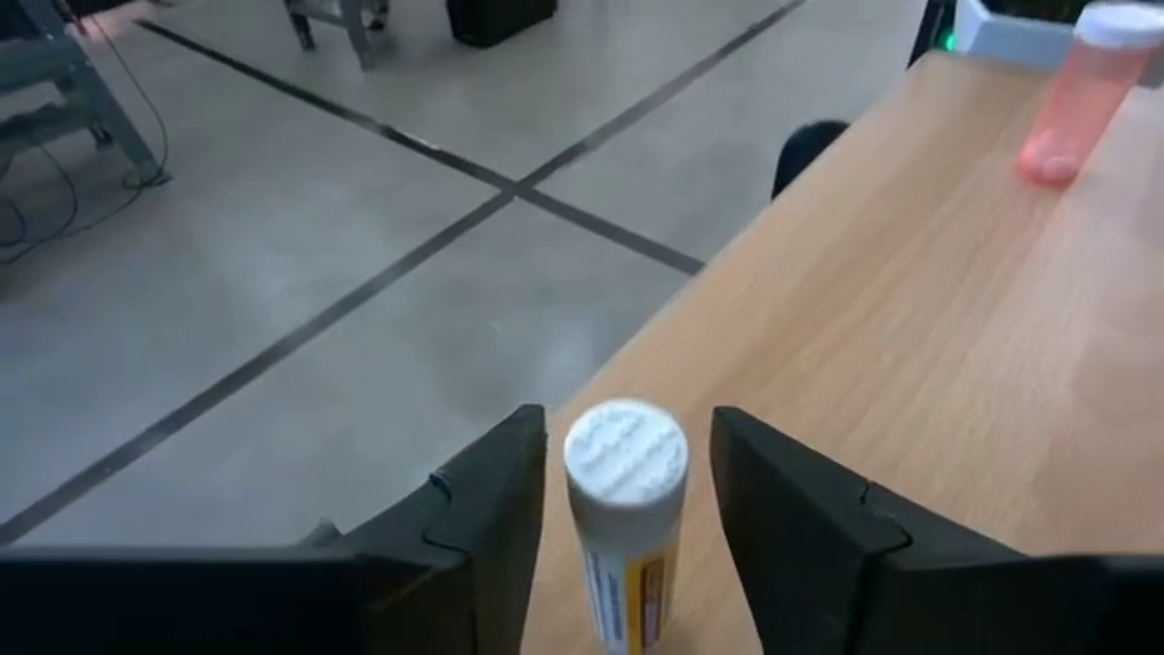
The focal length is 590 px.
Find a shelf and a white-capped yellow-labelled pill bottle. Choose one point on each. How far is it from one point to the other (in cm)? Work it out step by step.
Shelf: pixel (912, 328), depth ≈ 19.3 cm
White-capped yellow-labelled pill bottle: pixel (624, 519), depth ≈ 8.3 cm
Difference in the image plane ≈ 10.6 cm
Depth difference = 19.3 - 8.3 = 11.0 cm
Total distance = √(difference in the image plane² + depth difference²) = √(10.6² + 11.0²) = 15.3 cm
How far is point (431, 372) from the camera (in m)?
1.528
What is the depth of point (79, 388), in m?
1.616
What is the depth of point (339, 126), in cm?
253.8
